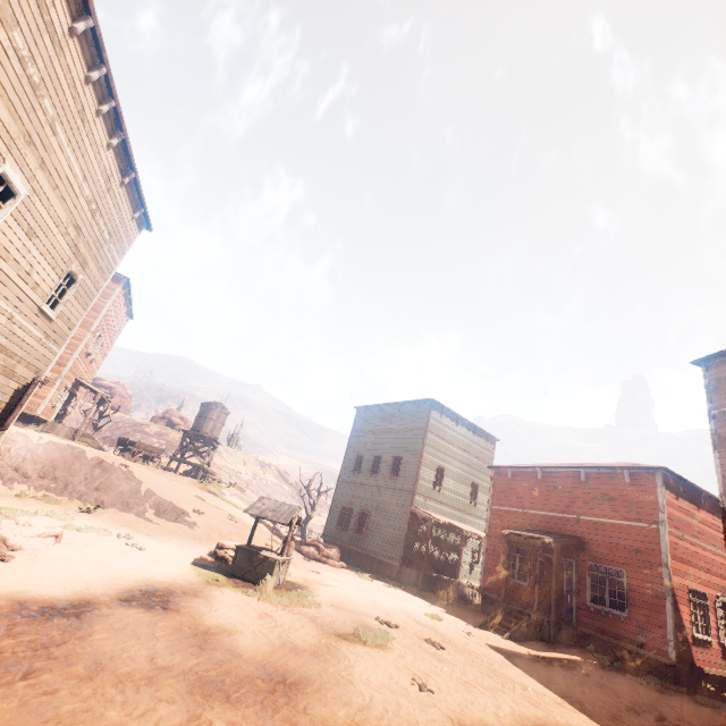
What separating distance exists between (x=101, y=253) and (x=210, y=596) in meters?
11.7

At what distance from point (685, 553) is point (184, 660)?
16836mm

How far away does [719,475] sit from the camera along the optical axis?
40.0ft

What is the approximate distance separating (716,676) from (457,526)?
10.8 meters

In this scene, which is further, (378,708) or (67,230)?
(67,230)

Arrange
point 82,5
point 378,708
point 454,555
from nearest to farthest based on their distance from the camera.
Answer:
point 378,708
point 82,5
point 454,555

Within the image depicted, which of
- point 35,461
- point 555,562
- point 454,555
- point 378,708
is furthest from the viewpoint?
point 454,555

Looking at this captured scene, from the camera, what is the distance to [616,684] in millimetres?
9875

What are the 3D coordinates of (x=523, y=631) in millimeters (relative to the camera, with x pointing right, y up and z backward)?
(5776, -9654, -13062)

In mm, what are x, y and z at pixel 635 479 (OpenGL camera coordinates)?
(10868, -4632, -14461)

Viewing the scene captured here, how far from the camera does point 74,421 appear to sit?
41.4m

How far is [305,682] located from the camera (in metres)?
5.36

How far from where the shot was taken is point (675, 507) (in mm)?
13805

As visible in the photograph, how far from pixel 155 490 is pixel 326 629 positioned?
545 inches

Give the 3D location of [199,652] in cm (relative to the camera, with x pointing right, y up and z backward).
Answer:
(-250, -441, -553)

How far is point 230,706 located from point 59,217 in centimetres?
1210

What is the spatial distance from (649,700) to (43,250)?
19.7 meters

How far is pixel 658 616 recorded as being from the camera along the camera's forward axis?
40.2ft

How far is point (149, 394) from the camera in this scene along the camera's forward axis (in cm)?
7656

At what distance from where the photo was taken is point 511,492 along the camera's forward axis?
19.0m

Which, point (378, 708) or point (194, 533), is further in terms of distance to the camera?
point (194, 533)

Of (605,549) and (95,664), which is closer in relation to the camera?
(95,664)

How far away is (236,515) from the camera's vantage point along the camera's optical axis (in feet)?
78.1
